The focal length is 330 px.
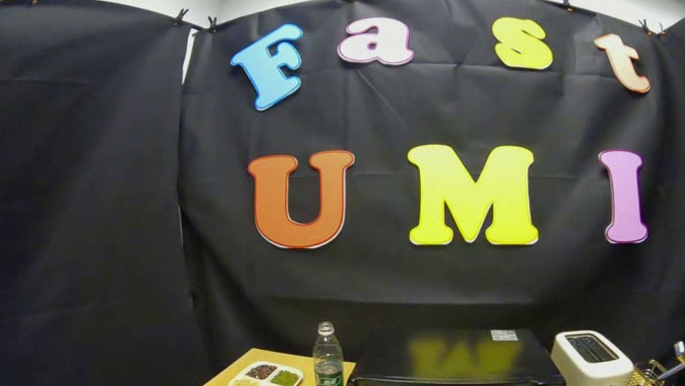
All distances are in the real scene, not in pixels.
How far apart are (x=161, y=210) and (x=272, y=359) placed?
578mm

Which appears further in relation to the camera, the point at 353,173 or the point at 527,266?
the point at 353,173

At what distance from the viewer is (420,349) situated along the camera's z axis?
46.0cm

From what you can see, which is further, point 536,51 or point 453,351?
point 536,51

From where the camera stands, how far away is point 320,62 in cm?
96.0

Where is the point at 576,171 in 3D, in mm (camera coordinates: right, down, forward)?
(635, -106, 718)

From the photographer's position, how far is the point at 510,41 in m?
0.831

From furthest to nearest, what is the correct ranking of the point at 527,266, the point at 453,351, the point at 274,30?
the point at 274,30, the point at 527,266, the point at 453,351

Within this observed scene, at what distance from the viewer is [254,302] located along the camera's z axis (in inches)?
33.74

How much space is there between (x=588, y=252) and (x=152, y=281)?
3.979 ft

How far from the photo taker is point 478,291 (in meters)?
0.723

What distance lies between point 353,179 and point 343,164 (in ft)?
0.189

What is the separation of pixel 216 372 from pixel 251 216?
0.617m

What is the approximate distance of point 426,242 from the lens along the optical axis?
79.5 cm

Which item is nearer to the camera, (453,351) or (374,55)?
(453,351)

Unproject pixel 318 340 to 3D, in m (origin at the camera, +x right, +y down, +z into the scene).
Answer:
(-0.048, 0.320, 0.557)

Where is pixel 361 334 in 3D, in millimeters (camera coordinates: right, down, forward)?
(48, 419, 767)

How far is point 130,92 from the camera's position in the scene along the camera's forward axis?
2.540 ft

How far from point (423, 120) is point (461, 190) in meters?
0.251

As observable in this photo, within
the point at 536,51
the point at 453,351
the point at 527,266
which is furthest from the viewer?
the point at 536,51

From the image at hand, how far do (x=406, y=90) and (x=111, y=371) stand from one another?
4.021ft

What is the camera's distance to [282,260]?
2.830ft

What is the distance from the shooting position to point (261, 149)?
950 mm
